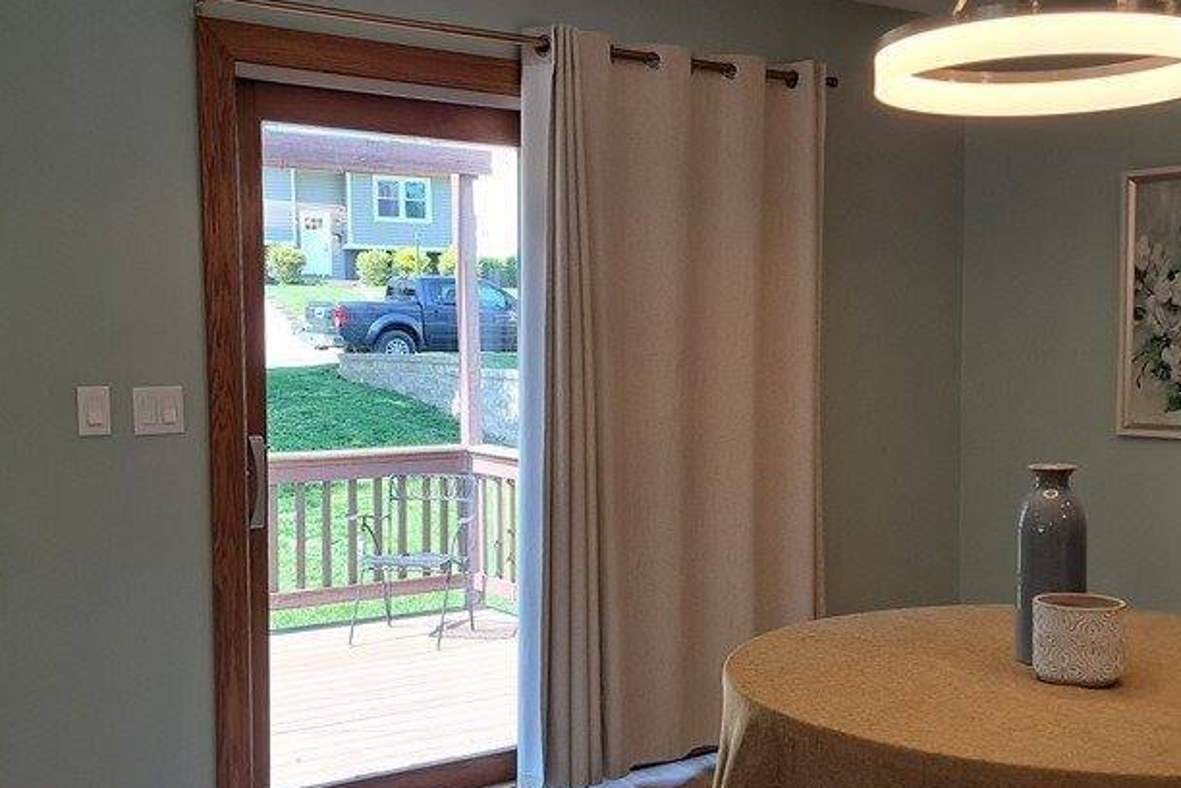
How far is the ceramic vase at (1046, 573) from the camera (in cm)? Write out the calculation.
Edge pixels: (1032, 464), (1032, 661)
Physical span ≈ 36.2 cm
Apparent span = 661 - 464 = 197 px
Focal length ≈ 1370 px
Depth = focal length · physical span / apparent span = 1370 · 36.2 / 197 = 251.7 cm
